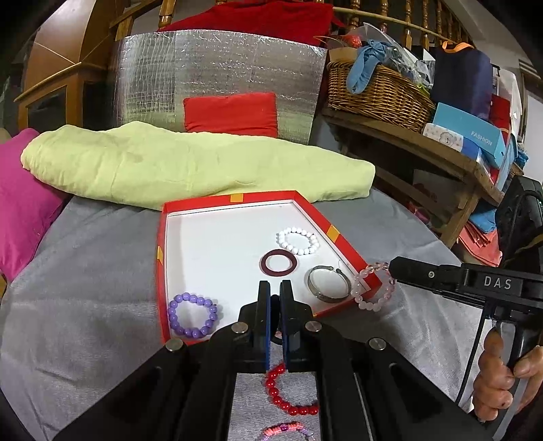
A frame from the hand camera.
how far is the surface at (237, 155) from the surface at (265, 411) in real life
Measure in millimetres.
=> about 445 mm
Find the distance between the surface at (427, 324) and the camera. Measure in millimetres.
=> about 219 mm
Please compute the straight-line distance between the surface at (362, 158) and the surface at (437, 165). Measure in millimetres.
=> about 617 mm
